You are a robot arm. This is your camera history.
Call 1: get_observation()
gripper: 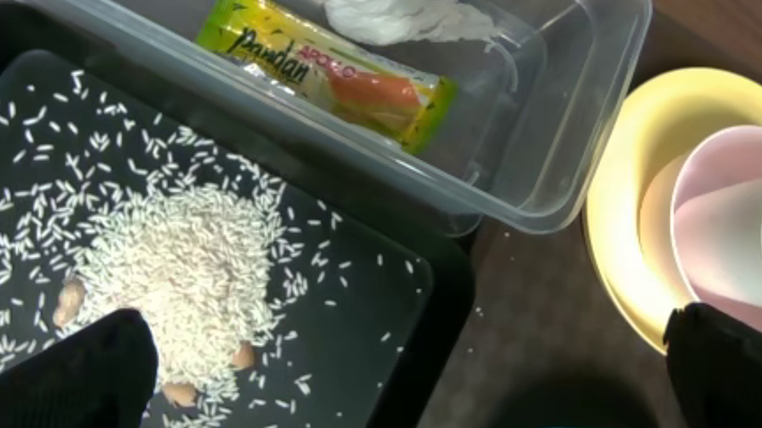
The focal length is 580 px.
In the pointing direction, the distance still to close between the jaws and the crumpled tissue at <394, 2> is 0.233 m.
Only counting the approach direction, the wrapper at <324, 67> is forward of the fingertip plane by 0.222 m.
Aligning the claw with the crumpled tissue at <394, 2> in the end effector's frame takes 0.007 m left and 0.001 m up.
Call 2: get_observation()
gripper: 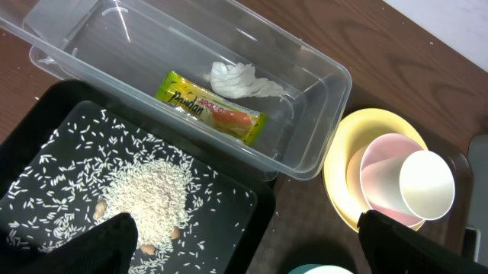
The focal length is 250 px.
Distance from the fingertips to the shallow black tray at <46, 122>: 0.282 m.
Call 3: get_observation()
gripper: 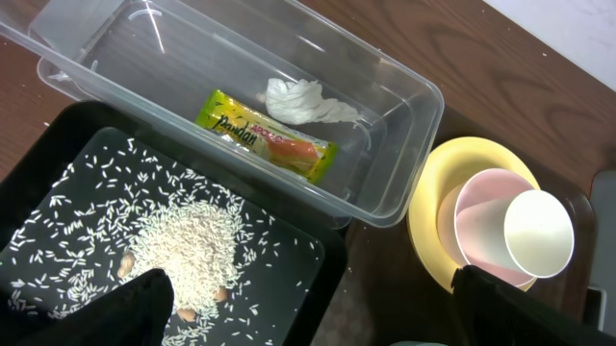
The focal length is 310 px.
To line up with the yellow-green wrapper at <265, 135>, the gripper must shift left.
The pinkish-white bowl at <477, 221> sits 0.263 m from the gripper's fingertips.
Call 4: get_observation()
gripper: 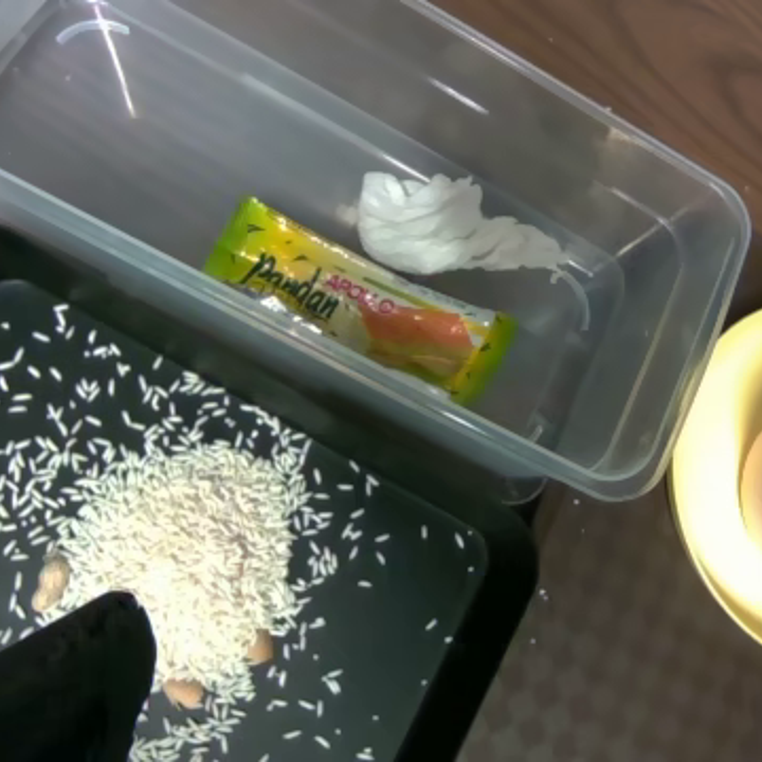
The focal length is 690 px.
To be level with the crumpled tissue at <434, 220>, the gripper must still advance 0.232 m.
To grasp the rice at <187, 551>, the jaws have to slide left.
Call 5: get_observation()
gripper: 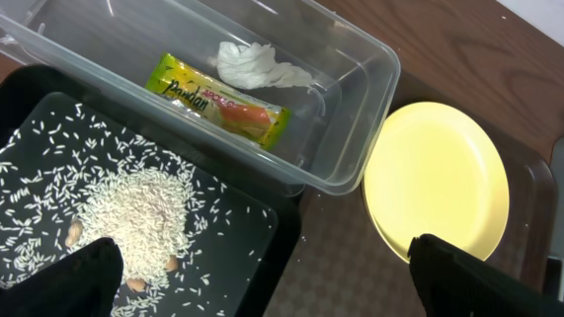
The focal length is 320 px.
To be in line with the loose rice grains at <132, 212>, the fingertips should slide 0.117 m left.
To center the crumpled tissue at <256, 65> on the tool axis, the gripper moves 0.007 m left and 0.002 m up.
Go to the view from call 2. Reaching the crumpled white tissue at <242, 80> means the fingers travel 0.004 m left, 0.001 m up and 0.234 m forward.
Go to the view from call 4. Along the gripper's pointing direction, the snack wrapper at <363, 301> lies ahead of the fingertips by 0.222 m.
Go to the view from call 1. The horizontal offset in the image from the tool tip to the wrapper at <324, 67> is 0.045 m left.
